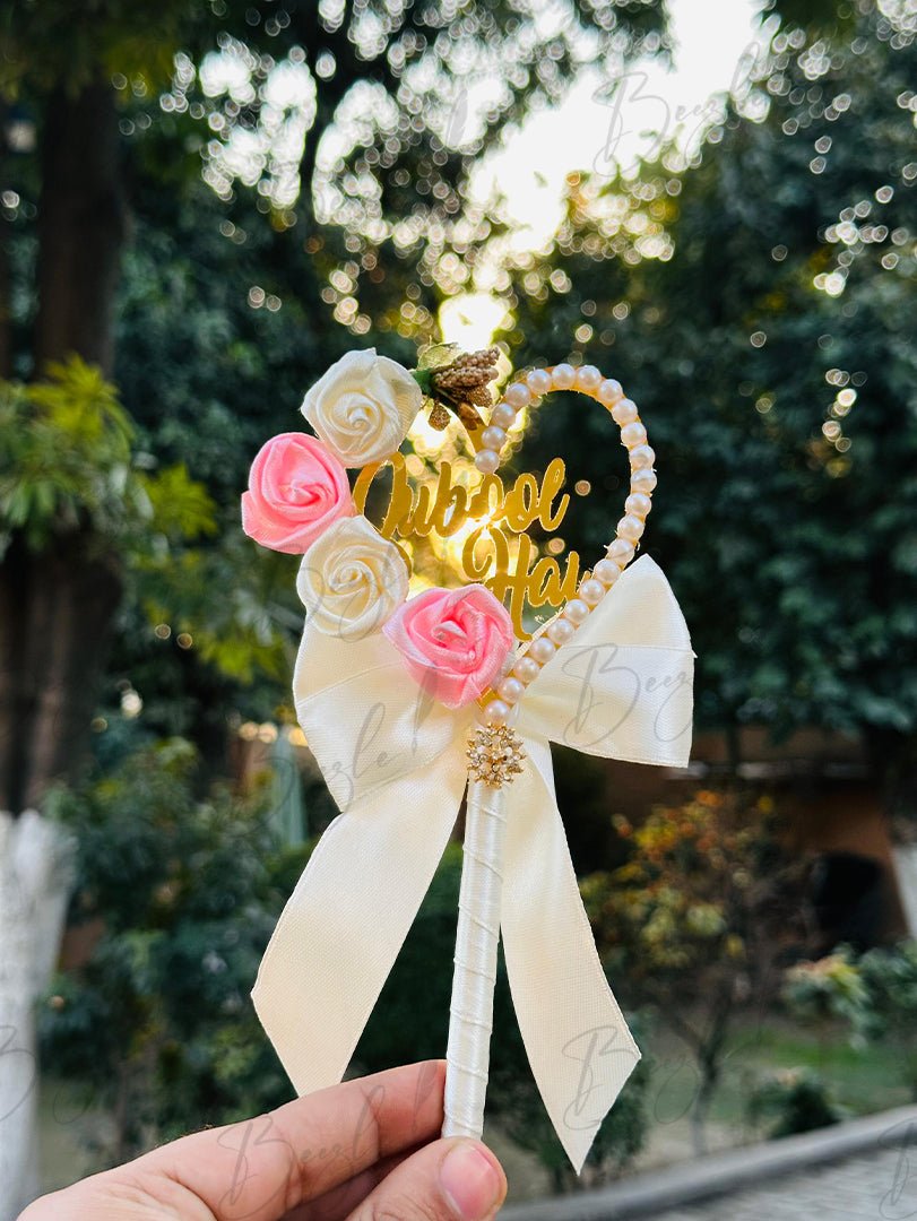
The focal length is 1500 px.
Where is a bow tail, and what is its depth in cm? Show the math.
Position in the image: (560, 966)
Opposite edges: (526, 738), (581, 1168)
Size in pixels = √((581 − 526)² + (1168 − 738)²) = 434 px
Physical size ≈ 11.0 cm
Distance from the camera = focal length × physical size / size in pixels = 1500 × 11.0 / 434 = 38.0 cm
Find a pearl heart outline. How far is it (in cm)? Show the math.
Position in the image: (613, 551)
Opposite edges: (510, 724), (591, 365)
Size in pixels = √((591 − 510)² + (724 − 365)²) = 368 px
Physical size ≈ 9.3 cm
Distance from the camera = focal length × physical size / size in pixels = 1500 × 9.3 / 368 = 37.9 cm
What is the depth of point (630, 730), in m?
0.382
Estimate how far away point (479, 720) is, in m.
0.378
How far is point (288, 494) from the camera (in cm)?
36.3
